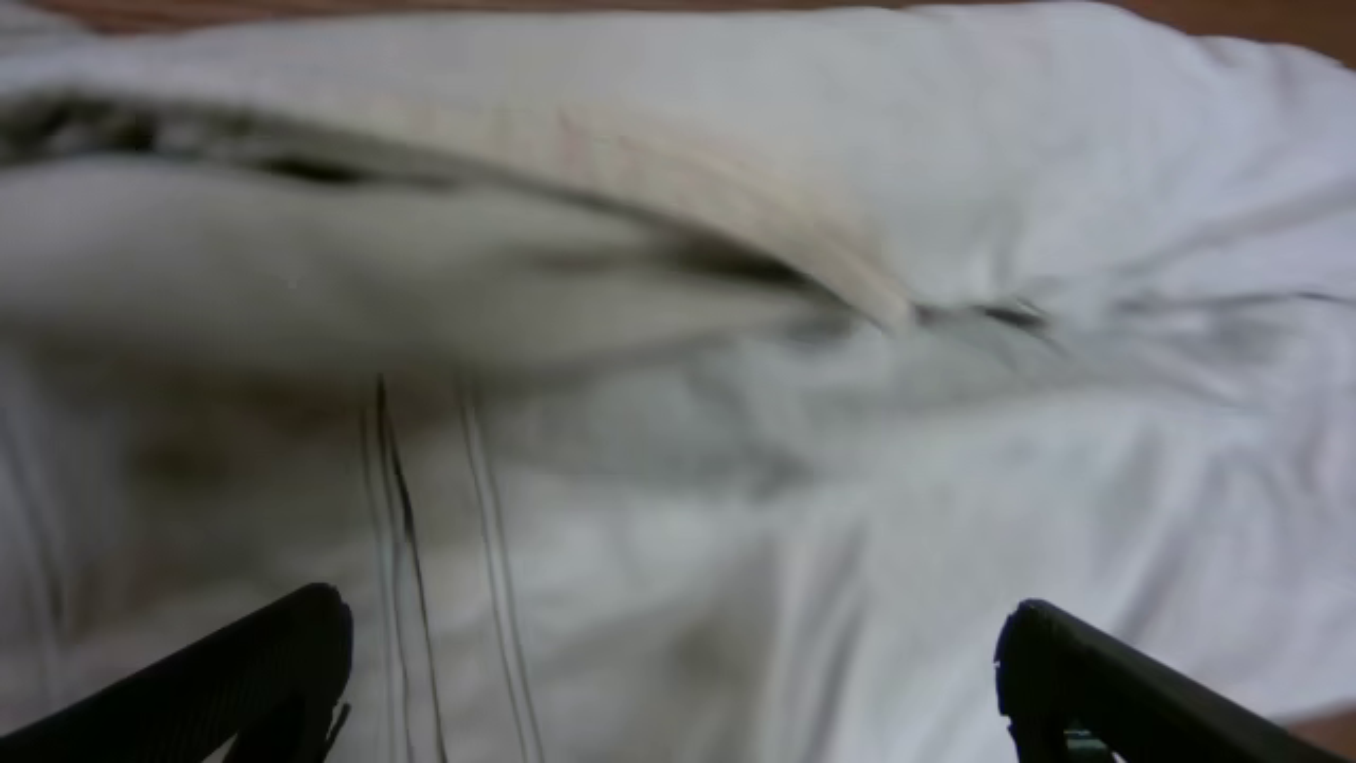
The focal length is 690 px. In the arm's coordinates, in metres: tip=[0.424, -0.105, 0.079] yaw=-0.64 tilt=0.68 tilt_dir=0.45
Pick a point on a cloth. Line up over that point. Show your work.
Cloth: pixel (848, 427)
Where the gripper would land: (558, 557)
Offset right in the picture ≈ 0.086 m
Offset up in the picture ≈ 0.035 m
Picture right, in the arm's axes = (cos(yaw), sin(yaw)) = (cos(-0.64), sin(-0.64)) = (0.802, -0.597)
Picture up, in the arm's axes = (-sin(yaw), cos(yaw)) = (0.597, 0.802)
Move = offset right · picture right + offset up · picture up = 0.086 · (0.802, -0.597) + 0.035 · (0.597, 0.802) = (0.090, -0.023) m
Target = tip + move = (0.424, -0.105) + (0.090, -0.023) = (0.514, -0.128) m
Length of the move = √(0.090² + (-0.023)²) = 0.093 m
Lined up already (within 0.02 m)? 0.093 ≥ 0.02, so no
